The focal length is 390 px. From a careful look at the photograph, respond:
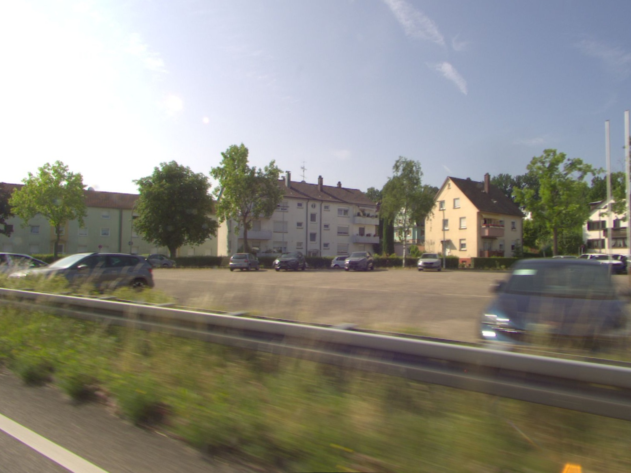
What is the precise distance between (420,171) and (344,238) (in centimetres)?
2245

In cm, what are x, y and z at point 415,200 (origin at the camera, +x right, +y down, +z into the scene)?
(935, -319, 3572)

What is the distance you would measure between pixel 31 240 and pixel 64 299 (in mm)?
62669

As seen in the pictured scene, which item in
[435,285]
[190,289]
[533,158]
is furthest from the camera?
[533,158]

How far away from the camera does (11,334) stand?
5416 millimetres

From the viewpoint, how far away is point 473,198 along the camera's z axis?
165 feet

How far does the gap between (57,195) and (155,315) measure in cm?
4042

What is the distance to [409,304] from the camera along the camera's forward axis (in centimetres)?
1196

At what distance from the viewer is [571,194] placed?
1402 inches

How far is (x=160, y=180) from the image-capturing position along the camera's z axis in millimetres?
50089

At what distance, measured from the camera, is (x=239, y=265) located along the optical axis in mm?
31665

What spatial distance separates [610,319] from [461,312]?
631 centimetres

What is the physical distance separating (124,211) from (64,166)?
22.2 meters

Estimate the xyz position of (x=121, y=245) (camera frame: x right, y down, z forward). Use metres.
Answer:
(-30.21, 1.35, 61.98)

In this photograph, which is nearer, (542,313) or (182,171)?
(542,313)

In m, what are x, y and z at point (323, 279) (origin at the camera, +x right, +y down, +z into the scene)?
(0.46, 2.41, 22.45)

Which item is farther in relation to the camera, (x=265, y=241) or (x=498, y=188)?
(x=498, y=188)

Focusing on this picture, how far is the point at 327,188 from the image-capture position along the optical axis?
2416 inches

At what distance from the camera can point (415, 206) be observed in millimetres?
38100

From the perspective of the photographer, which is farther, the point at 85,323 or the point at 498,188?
the point at 498,188

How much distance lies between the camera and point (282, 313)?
1066 centimetres

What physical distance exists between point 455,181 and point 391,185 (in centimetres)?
2016

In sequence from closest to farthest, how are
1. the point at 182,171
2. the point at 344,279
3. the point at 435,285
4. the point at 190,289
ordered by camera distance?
1. the point at 190,289
2. the point at 435,285
3. the point at 344,279
4. the point at 182,171
